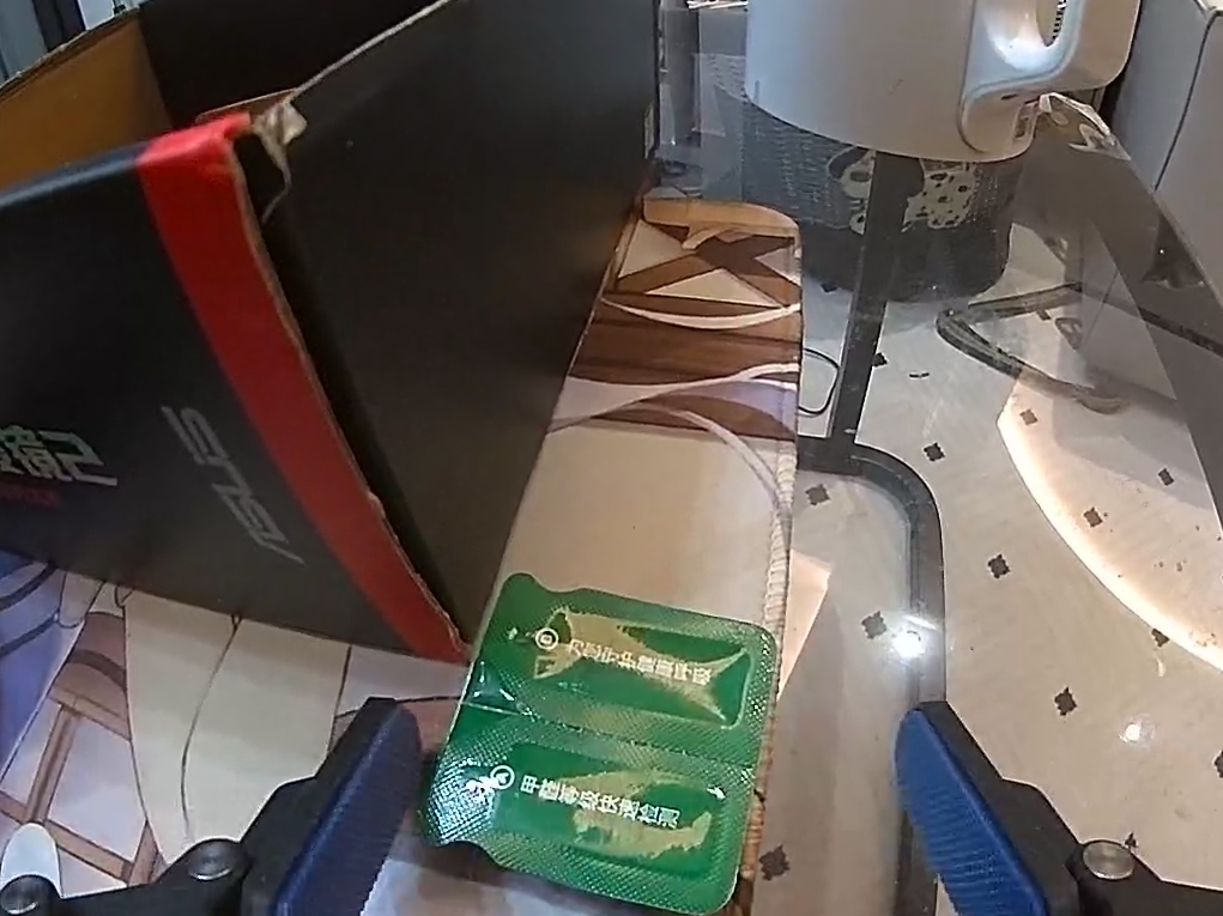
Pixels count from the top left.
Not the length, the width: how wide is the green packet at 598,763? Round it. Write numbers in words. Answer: two inches
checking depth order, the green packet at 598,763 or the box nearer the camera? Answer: the box
